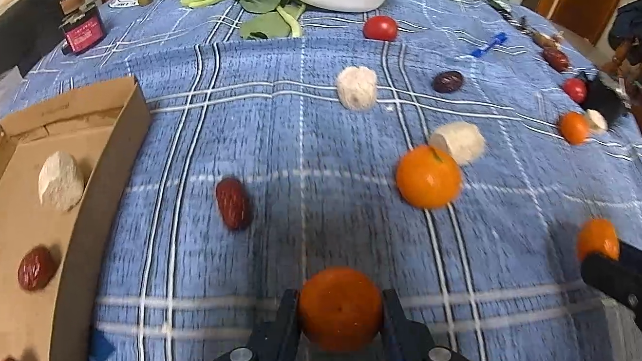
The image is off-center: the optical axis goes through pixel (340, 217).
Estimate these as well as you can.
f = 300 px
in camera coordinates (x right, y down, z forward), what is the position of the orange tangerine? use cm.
(0.0, 3.0, 10.0)
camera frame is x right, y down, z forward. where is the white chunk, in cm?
(7.1, -4.5, 16.4)
